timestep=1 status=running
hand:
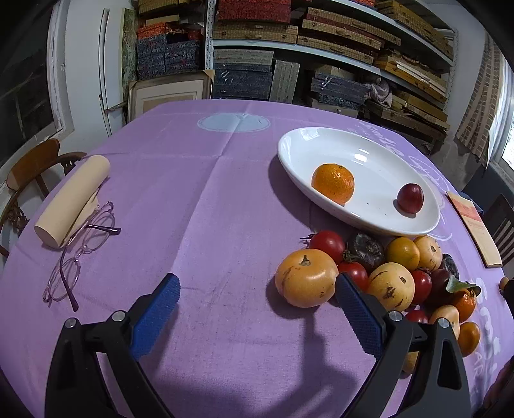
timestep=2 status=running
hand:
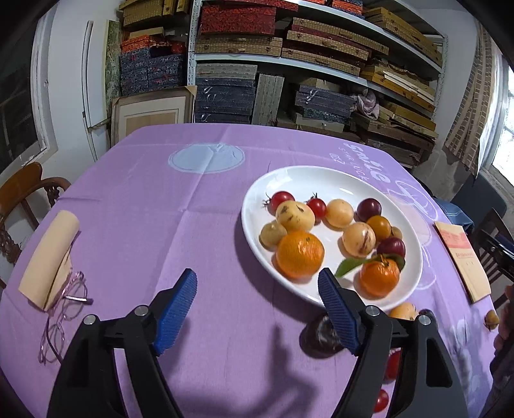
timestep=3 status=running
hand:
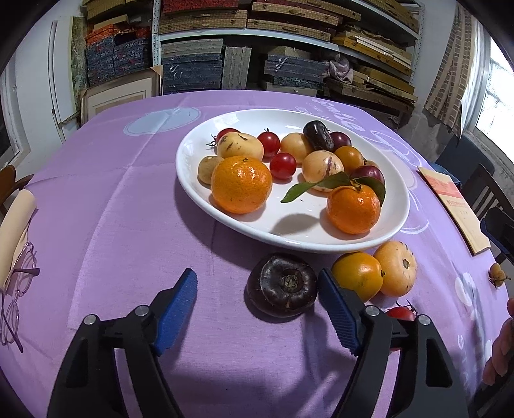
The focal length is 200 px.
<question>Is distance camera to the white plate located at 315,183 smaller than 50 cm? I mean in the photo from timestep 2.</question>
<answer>Yes.</answer>
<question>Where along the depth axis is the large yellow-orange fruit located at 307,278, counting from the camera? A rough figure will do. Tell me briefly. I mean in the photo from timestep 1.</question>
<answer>It's 12 cm away.</answer>
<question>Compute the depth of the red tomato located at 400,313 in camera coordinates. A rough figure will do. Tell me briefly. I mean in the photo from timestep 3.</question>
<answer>Estimated at 9 cm.</answer>
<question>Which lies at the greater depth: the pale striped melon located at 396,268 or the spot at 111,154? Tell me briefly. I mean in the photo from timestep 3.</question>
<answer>The spot at 111,154 is the more distant one.</answer>
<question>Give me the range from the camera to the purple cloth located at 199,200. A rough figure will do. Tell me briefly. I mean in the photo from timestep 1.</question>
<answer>21 cm.</answer>
